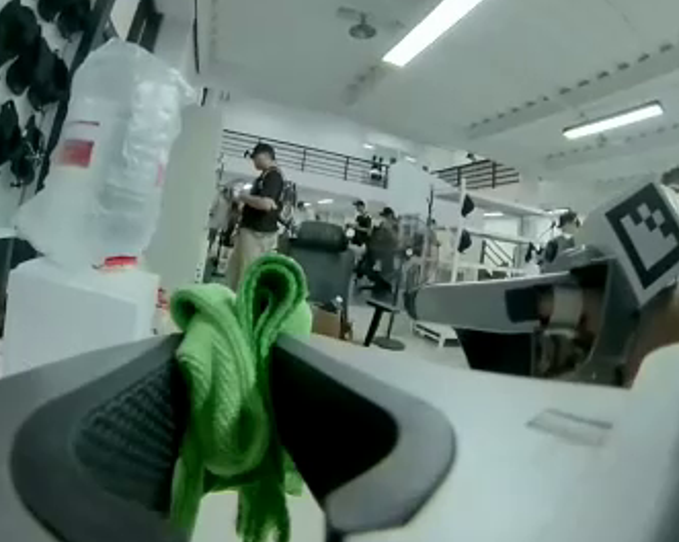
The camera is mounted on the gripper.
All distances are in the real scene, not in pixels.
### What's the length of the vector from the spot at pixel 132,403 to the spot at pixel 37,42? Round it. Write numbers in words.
four feet

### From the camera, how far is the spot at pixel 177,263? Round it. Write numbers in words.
six feet

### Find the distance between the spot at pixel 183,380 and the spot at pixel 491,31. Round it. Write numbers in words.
ten feet

